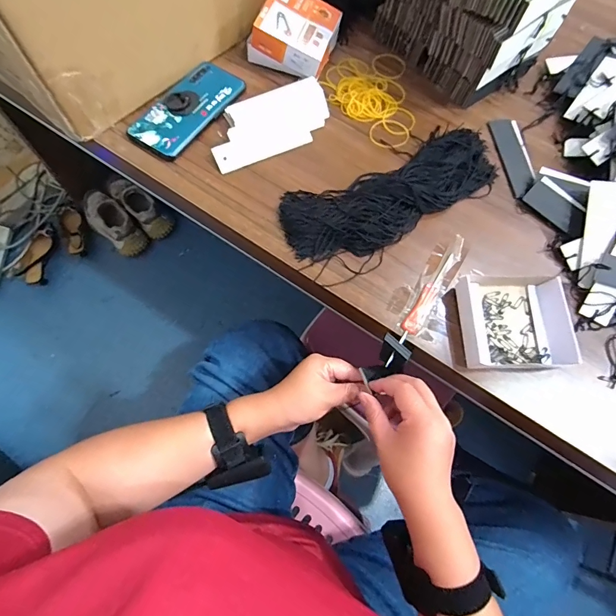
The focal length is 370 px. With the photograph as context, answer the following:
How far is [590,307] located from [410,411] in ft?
0.825

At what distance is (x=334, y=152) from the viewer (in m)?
0.478

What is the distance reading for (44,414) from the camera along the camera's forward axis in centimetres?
109.9

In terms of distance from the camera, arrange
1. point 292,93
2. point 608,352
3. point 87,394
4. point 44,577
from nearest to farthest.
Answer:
point 44,577
point 608,352
point 292,93
point 87,394

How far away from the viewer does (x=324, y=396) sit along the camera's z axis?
1.324 feet

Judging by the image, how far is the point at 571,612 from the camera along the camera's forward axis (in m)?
0.950

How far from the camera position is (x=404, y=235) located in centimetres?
43.9

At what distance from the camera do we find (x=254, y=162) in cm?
46.3

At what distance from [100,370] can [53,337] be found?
184mm

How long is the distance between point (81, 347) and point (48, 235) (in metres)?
0.383

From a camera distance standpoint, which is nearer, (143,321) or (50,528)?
(50,528)

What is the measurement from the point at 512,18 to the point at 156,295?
3.662 feet

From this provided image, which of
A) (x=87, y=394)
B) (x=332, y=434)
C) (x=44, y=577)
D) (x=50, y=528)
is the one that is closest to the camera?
(x=44, y=577)

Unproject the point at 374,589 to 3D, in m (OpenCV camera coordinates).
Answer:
(0.085, 0.356, 0.468)

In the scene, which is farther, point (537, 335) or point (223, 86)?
point (223, 86)

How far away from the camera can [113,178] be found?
129.5cm

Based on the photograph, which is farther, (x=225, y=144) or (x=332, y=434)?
(x=332, y=434)

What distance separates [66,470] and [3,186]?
1.257 meters

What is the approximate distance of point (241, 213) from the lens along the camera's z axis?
1.420ft

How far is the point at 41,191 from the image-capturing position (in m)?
1.268

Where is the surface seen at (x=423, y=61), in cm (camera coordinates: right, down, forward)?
(16.6, -35.4, 53.2)

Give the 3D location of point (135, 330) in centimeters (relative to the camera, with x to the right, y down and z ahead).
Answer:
(-55.0, 7.3, 118.1)

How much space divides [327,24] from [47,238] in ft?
3.643
